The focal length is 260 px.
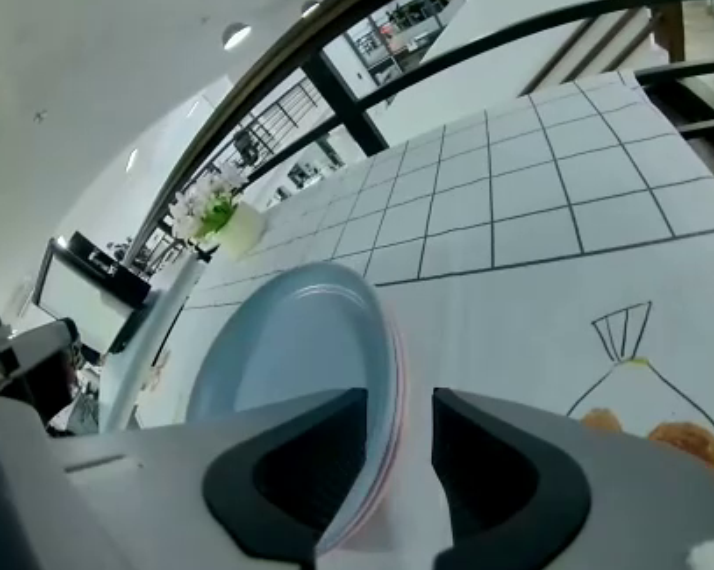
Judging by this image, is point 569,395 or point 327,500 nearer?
point 327,500

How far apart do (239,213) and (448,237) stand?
48.2 cm

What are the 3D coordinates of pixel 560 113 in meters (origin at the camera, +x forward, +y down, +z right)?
(0.216, -0.202, 0.235)

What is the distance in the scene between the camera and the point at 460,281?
20.3 centimetres

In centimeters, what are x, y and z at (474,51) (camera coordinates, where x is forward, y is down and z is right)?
(37.7, -46.7, 22.1)

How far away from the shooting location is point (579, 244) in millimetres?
148

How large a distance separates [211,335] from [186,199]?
0.286 metres

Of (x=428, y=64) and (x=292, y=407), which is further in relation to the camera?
(x=428, y=64)

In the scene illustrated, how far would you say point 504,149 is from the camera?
0.245m

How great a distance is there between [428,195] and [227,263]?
0.536m

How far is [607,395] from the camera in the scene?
10.1cm

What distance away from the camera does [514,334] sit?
15.5 centimetres

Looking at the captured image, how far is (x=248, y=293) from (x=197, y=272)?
73.9cm

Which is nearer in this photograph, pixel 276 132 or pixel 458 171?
pixel 458 171

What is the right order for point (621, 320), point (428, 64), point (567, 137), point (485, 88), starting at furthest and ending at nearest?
1. point (485, 88)
2. point (428, 64)
3. point (567, 137)
4. point (621, 320)

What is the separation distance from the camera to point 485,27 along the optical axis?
109.9 cm

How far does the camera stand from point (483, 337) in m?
0.168

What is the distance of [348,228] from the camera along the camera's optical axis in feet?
1.184

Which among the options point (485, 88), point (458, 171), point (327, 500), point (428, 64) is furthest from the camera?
point (485, 88)

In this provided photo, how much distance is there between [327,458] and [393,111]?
2300 mm

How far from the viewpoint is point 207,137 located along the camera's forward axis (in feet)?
2.417

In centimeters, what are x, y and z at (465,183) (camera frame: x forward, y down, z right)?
(25.8, -11.1, 11.7)

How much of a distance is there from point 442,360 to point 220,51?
6.236 m
